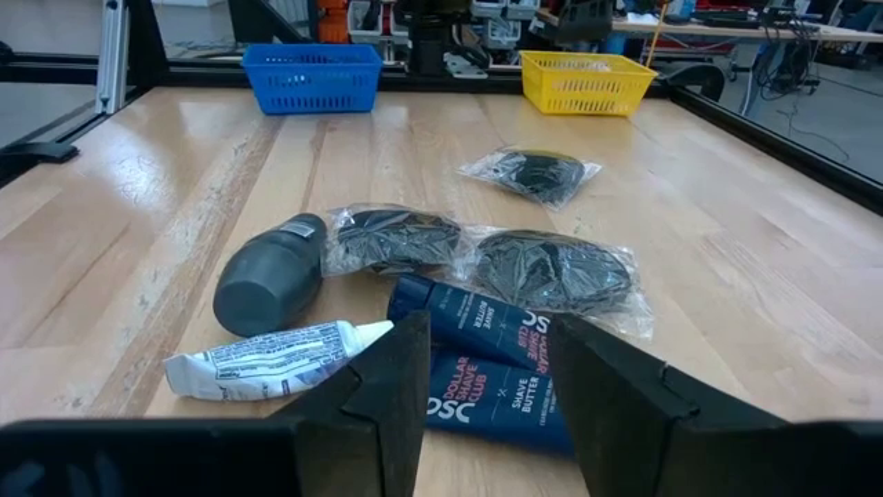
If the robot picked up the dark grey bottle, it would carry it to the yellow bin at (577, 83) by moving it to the right in the frame.
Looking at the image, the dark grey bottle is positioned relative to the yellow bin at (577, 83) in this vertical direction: down.
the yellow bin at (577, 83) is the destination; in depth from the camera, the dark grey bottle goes farther
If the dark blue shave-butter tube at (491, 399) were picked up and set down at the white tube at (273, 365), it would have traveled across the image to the left.
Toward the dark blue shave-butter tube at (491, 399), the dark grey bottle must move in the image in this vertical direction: down.
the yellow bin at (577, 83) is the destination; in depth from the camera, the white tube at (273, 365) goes farther
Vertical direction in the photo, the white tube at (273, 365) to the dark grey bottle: up.
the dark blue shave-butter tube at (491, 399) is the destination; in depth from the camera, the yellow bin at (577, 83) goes closer
